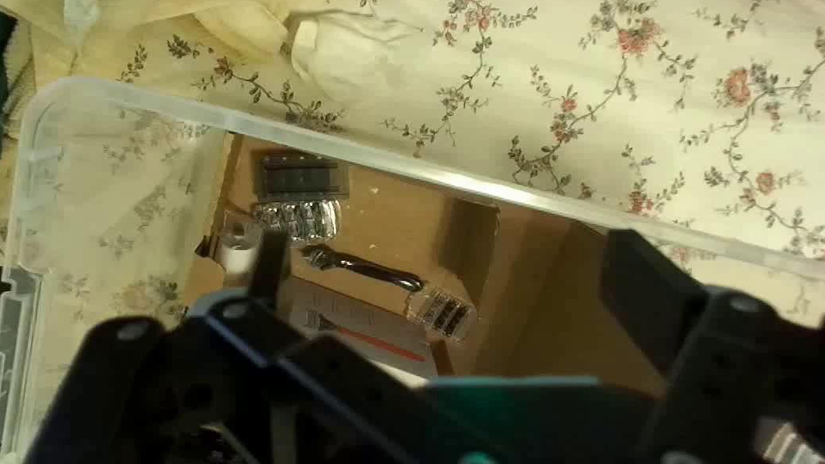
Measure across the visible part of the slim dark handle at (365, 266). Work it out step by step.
Actual span ≈ 9.8 cm
Opposite edges: (335, 256), (422, 286)
Span in the image = √((422 - 335)² + (286 - 256)²) = 92 px
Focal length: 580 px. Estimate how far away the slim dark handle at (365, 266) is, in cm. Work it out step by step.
Distance = focal length × actual span / span in the image = 580 × 9.8 / 92 = 61.8 cm
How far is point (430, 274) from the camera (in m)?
0.618
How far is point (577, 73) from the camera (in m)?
0.578
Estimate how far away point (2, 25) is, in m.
0.475
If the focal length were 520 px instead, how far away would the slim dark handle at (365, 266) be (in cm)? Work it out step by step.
Distance = focal length × actual span / span in the image = 520 × 9.8 / 92 = 55.4 cm
